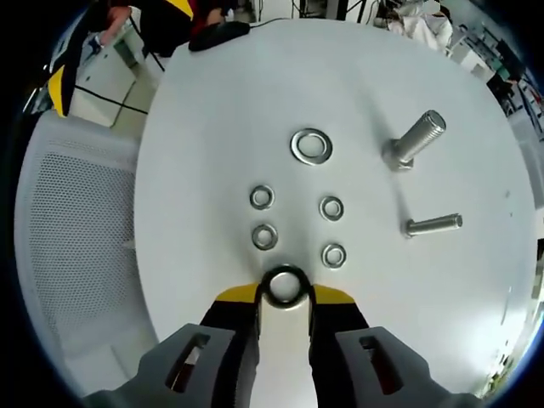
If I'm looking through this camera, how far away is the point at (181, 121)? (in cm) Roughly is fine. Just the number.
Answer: 16
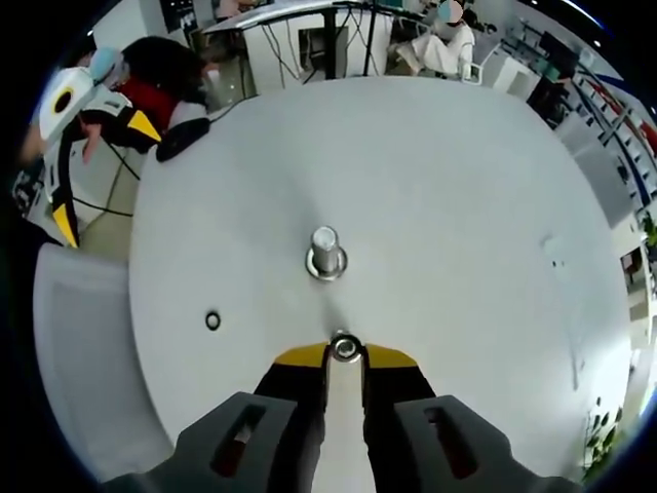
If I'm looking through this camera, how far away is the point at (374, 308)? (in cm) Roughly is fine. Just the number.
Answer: 19
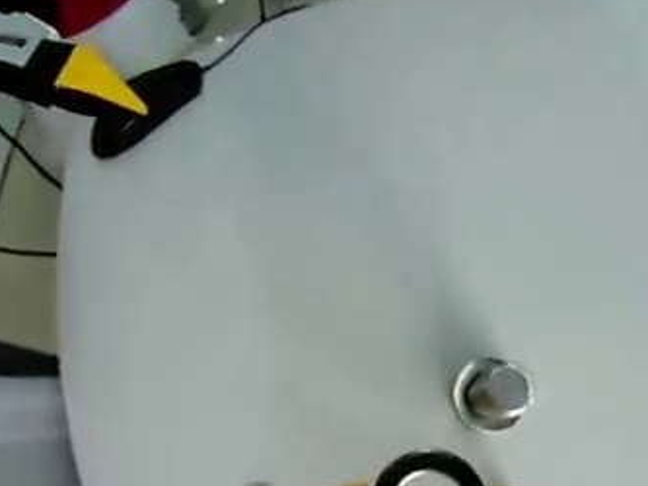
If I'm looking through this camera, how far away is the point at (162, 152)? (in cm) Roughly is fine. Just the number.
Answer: 30
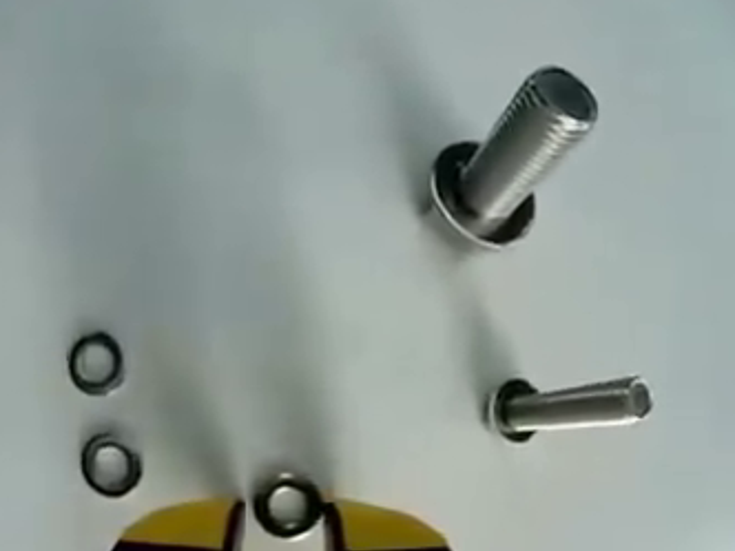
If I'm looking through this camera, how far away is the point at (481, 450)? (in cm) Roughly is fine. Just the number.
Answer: 13
